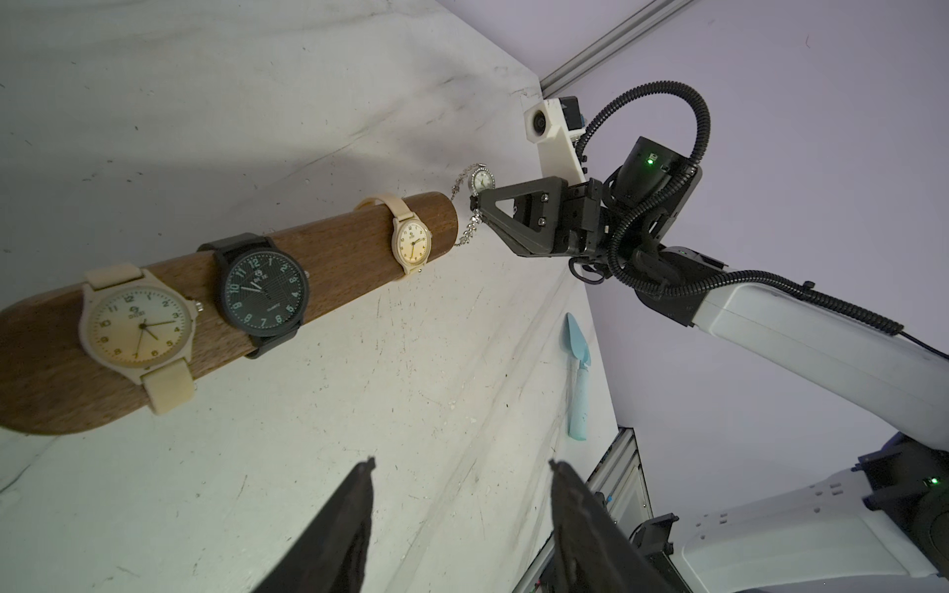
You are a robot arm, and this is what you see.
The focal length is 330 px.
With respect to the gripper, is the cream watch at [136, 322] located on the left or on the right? Confirmed: left.
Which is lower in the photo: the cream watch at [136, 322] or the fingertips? The fingertips are lower in the photo.
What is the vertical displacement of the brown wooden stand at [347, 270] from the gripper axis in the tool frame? Moving 0.7 cm up aligns it.
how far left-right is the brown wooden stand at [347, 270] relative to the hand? 7.3 cm left to line up with the brown wooden stand at [347, 270].
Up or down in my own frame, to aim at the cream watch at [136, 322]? Looks like up.
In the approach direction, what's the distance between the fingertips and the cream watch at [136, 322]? Approximately 4.4 cm.
